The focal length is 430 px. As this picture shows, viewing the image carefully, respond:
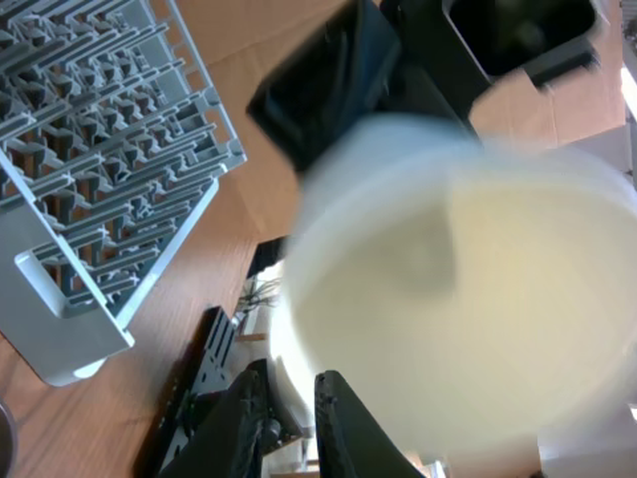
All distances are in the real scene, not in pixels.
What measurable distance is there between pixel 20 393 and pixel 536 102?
923 mm

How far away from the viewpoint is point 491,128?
0.865 metres

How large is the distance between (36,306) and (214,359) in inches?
13.34

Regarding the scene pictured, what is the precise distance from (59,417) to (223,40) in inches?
26.57

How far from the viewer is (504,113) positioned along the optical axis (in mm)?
854

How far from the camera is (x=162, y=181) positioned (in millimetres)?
609

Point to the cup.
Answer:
[469,292]

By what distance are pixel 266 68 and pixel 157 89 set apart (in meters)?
0.238

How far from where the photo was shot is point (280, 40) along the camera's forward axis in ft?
2.581

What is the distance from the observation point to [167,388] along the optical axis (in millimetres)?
531

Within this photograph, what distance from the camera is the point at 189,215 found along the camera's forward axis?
22.80 inches

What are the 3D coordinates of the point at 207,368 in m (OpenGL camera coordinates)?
(-0.159, -0.185, -0.604)

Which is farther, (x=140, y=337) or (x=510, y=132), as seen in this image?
(x=510, y=132)

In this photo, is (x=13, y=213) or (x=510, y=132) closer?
(x=13, y=213)

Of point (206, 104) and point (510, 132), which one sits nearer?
point (206, 104)

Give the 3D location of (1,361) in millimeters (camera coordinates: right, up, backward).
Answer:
(-261, -101, -333)

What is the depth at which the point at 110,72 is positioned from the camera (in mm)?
554

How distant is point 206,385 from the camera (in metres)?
0.590
